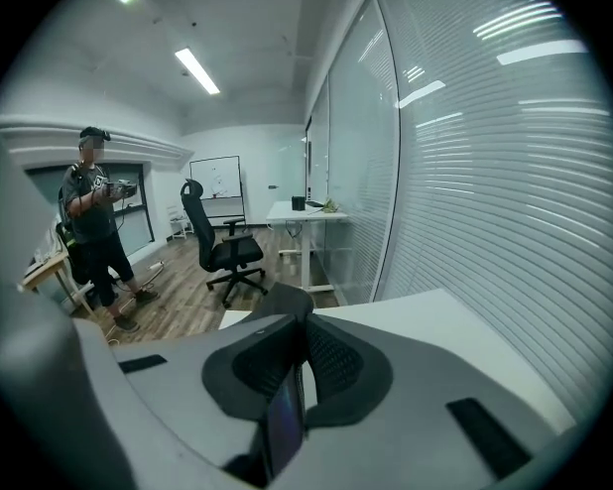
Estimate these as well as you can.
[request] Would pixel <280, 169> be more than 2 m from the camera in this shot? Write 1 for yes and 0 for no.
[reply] 1
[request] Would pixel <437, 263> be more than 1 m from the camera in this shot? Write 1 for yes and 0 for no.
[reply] 0
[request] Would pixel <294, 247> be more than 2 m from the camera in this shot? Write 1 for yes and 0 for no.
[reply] 1
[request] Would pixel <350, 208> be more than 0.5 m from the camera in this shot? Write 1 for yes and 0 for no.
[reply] 1
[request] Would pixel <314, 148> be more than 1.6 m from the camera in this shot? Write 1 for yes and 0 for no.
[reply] 1
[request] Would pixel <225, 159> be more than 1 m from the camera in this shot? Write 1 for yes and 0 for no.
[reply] 1
